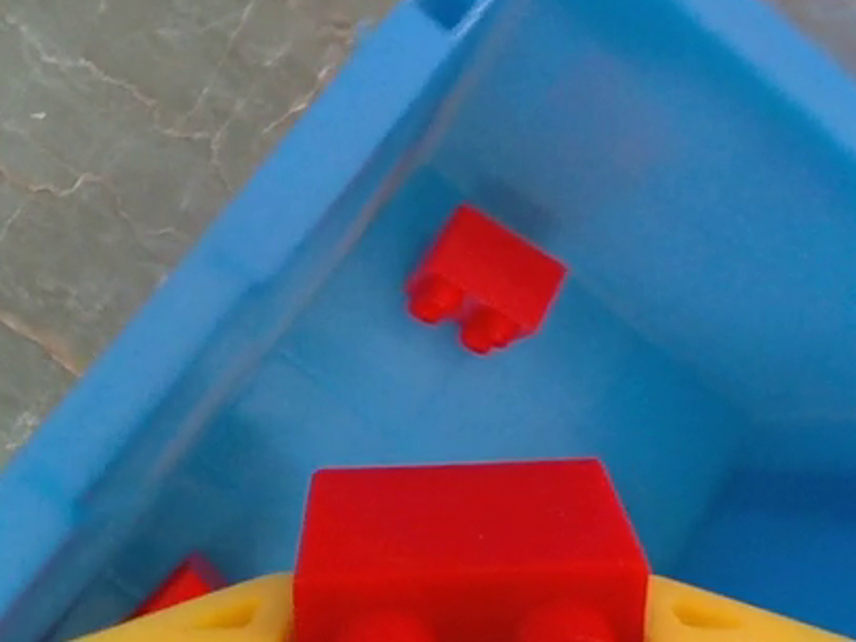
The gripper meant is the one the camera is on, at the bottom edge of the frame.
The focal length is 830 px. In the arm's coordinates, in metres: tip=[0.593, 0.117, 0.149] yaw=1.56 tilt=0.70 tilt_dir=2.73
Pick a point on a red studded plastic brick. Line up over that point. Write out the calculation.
Red studded plastic brick: at (467, 527)
Spot straight below the gripper: (463, 613)
Error right in the image ≈ -0.004 m
Error up in the image ≈ 0.011 m
Image right, in the arm's axes = (cos(yaw), sin(yaw)) = (cos(1.56), sin(1.56)) = (0.011, 1.000)
Image up, in the arm's axes = (-sin(yaw), cos(yaw)) = (-1.000, 0.011)
Move = error right × image right + error up × image up = -0.004 × (0.011, 1.000) + 0.011 × (-1.000, 0.011) = (-0.011, -0.004) m
Goal = tip + move = (0.593, 0.117) + (-0.011, -0.004) = (0.582, 0.113) m
Distance to move = √((-0.011)² + (-0.004)²) = 0.012 m
Lined up already (within 0.02 m)? 0.012 < 0.02, so yes
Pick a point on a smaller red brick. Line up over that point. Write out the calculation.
Smaller red brick: at (484, 281)
Spot straight below the gripper: (463, 613)
Error right in the image ≈ 0.034 m
Error up in the image ≈ 0.059 m
Image right, in the arm's axes = (cos(yaw), sin(yaw)) = (cos(1.56), sin(1.56)) = (0.011, 1.000)
Image up, in the arm's axes = (-sin(yaw), cos(yaw)) = (-1.000, 0.011)
Move = error right × image right + error up × image up = 0.034 × (0.011, 1.000) + 0.059 × (-1.000, 0.011) = (-0.059, 0.035) m
Goal = tip + move = (0.593, 0.117) + (-0.059, 0.035) = (0.534, 0.152) m
Distance to move = √((-0.059)² + 0.035²) = 0.069 m
Lined up already (within 0.02 m)? 0.069 ≥ 0.02, so no
